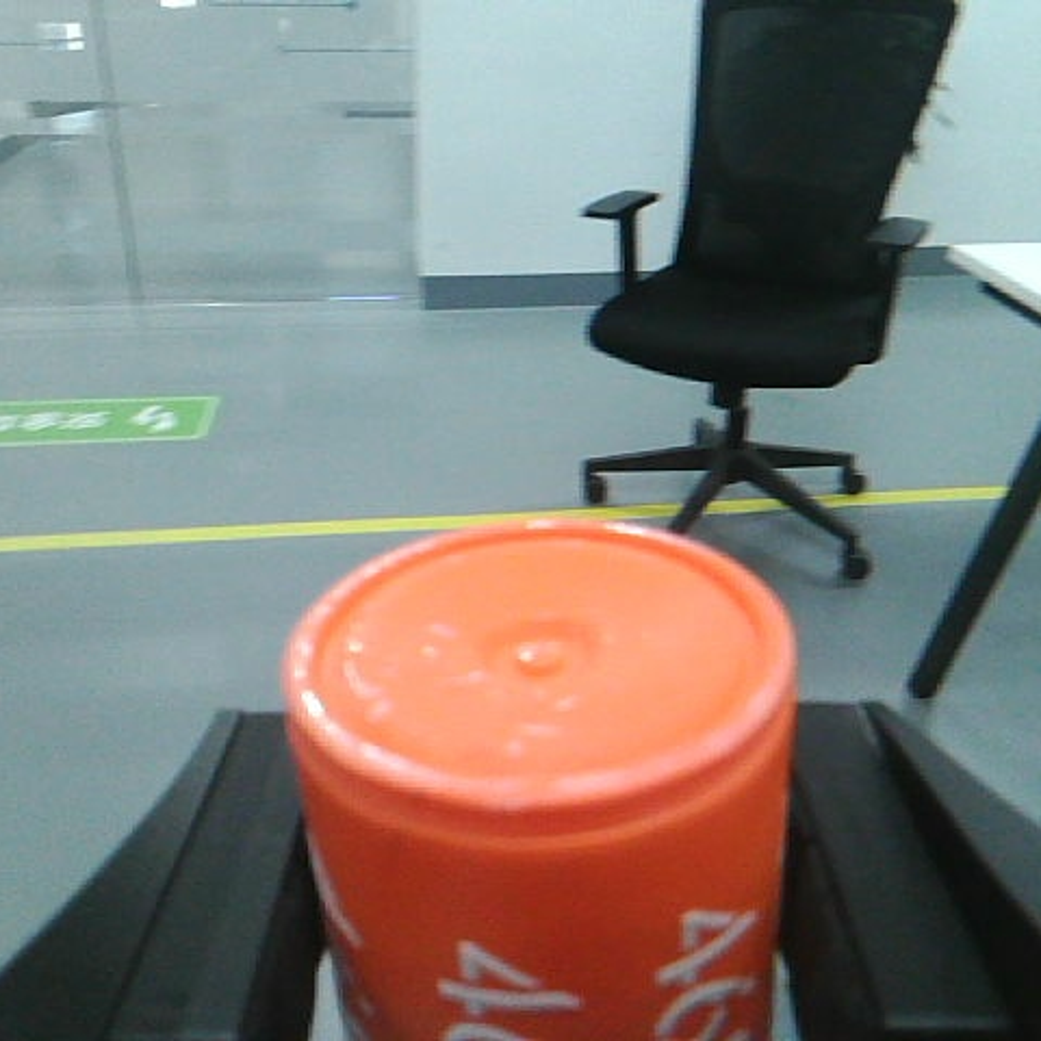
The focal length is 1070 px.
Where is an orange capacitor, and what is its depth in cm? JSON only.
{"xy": [543, 738], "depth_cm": 8.2}
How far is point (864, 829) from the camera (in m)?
0.100
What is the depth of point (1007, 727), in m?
1.701
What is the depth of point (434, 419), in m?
2.785
